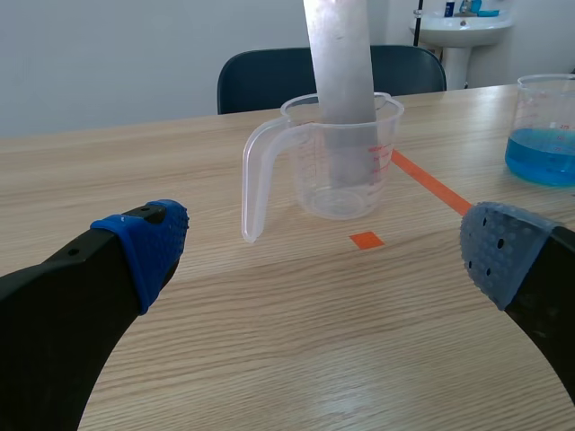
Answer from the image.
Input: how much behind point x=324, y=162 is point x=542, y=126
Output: 5.8 centimeters
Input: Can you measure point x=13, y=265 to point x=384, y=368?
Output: 26.8 centimeters
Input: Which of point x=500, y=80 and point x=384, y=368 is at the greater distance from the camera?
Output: Point x=500, y=80
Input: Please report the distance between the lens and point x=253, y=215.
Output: 27.4 centimeters
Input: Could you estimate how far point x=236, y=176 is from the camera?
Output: 37.8 centimeters
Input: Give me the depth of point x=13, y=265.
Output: 25.8 centimeters
